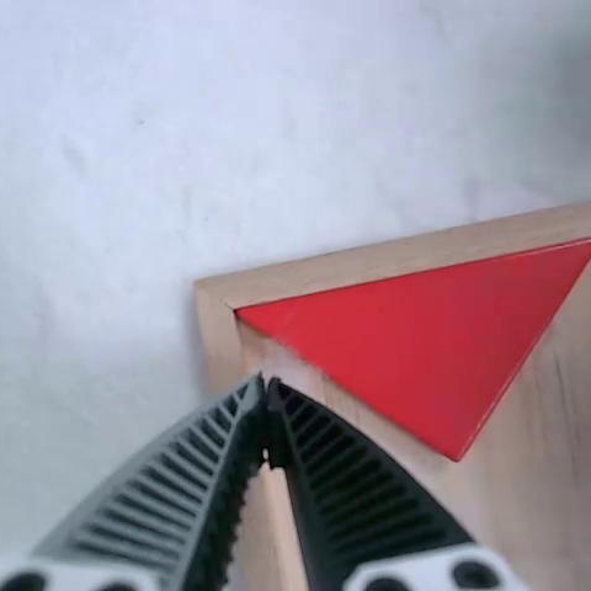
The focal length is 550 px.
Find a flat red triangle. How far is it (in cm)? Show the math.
Location: (432, 345)
Edge pixels: (416, 272), (453, 459)
Span in pixels = √((453 − 416)² + (459 − 272)²) = 191 px
Physical span ≈ 4.9 cm
Distance from the camera = focal length × physical span / span in pixels = 550 × 4.9 / 191 = 14.1 cm
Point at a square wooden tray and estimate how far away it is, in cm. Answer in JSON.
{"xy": [395, 253], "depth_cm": 14.8}
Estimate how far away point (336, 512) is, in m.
0.09
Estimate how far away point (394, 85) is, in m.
0.16
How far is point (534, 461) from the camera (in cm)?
14.6
